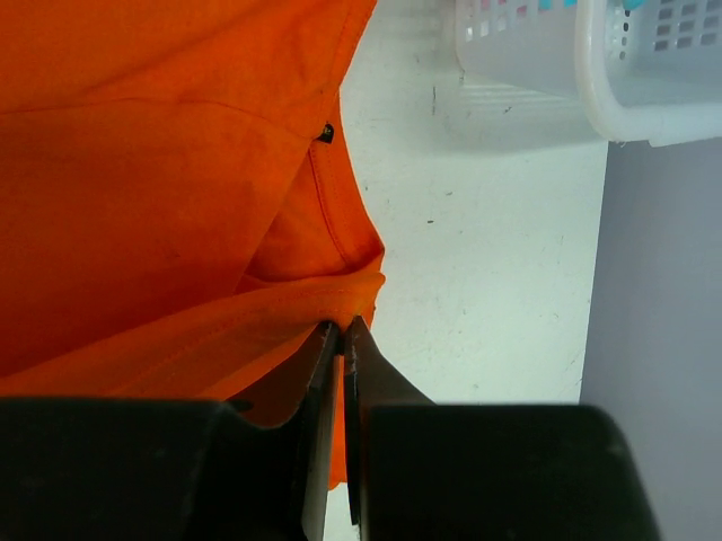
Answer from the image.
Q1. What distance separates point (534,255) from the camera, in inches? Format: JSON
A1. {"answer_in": 13.2}

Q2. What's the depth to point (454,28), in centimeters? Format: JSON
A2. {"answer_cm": 24.4}

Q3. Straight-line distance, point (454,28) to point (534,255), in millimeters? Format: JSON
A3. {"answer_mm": 171}

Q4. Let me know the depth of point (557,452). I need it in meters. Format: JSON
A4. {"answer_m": 0.033}

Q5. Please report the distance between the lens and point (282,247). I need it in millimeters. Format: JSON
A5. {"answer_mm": 208}

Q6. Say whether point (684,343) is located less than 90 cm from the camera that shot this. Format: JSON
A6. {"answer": true}

